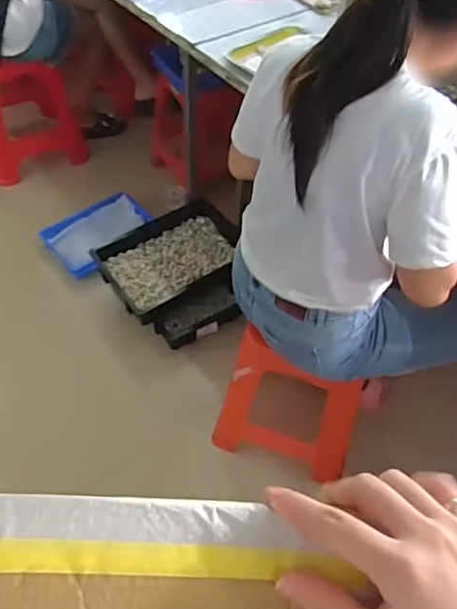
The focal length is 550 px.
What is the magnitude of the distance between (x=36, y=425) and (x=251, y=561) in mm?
1539

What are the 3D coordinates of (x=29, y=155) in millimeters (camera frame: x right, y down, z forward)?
(-745, -559, 1992)

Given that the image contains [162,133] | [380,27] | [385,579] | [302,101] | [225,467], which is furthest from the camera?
[162,133]

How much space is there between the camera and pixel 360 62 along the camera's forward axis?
70.0 centimetres

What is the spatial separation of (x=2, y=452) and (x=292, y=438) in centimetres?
86.2

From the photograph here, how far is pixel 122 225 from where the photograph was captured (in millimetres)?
1834

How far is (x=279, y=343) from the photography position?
106.0cm

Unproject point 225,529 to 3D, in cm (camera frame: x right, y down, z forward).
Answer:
(-0.2, 12.0, 29.7)

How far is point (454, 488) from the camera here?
31.8 cm

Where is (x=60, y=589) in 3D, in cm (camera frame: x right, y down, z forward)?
(-8.1, 13.8, 26.8)

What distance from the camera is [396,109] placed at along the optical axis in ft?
2.243

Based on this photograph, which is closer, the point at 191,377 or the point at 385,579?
the point at 385,579

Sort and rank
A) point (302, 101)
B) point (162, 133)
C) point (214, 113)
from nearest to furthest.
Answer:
1. point (302, 101)
2. point (214, 113)
3. point (162, 133)

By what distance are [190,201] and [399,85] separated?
1123 millimetres

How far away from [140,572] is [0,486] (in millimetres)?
1421

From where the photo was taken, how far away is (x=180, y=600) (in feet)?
0.932

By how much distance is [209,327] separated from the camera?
165.0 centimetres

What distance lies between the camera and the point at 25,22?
166.0cm

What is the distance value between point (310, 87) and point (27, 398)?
1357 millimetres

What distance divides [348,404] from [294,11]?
3.342ft

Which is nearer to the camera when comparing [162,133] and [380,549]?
[380,549]

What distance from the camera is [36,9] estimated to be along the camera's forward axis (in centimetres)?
165.5

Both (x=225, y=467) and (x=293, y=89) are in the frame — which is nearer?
(x=293, y=89)
